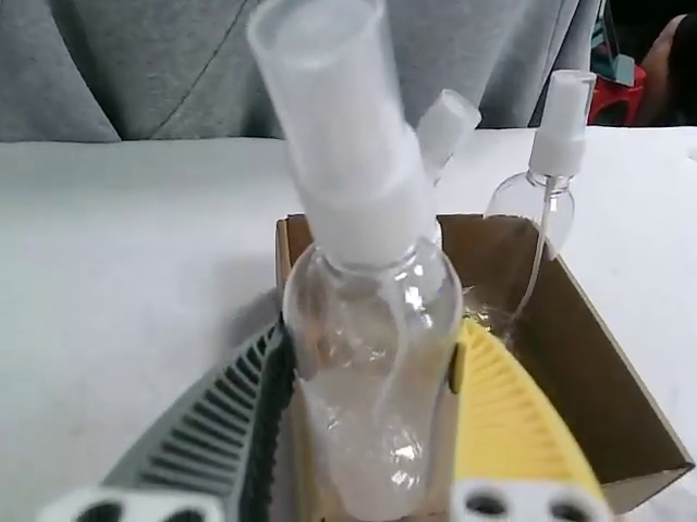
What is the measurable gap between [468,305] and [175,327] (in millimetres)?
175

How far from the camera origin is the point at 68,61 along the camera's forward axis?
1.104ft

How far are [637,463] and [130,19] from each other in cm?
39.0

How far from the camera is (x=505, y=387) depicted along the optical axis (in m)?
0.105

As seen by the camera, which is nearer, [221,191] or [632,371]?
[632,371]

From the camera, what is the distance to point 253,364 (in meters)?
0.110

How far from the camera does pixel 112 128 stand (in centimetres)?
37.8

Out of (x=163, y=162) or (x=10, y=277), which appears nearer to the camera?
(x=10, y=277)

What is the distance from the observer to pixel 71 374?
0.244 metres

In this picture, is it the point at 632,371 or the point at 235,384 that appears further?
the point at 632,371

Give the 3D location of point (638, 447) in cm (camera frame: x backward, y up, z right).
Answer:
(-21.9, -8.3, 12.9)

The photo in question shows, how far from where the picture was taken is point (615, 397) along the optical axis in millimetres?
234

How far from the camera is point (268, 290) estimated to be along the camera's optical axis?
30.4 cm

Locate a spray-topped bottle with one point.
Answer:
(370, 295)

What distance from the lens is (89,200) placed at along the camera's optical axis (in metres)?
0.348

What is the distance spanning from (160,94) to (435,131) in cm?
26.2

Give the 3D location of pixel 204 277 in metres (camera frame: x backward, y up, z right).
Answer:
(-0.306, -0.010, -0.090)

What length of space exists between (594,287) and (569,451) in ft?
0.962
